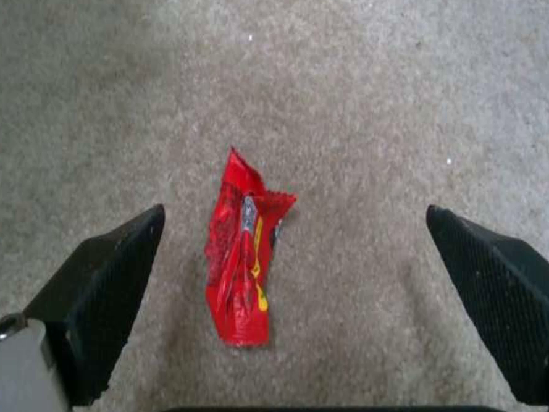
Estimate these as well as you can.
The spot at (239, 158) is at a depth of 160 millimetres.
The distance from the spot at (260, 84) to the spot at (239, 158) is 51 millimetres.
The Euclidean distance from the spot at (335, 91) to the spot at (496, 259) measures 138 millimetres.
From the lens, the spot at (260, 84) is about 192 millimetres away.
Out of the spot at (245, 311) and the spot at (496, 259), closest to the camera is the spot at (496, 259).
